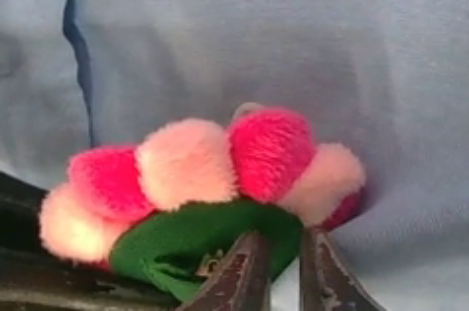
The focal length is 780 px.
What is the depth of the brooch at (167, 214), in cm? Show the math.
True span ≈ 6.2 cm
Edge pixels: (45, 247), (359, 163)
Span in pixels = sqrt((359 - 45)^2 + (247 - 163)^2) = 325 px
Distance from the camera = focal length * true span / span in pixels = 780 * 6.2 / 325 = 14.9 cm
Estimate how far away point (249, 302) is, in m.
0.109
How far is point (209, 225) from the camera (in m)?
0.145
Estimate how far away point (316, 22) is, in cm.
15.1
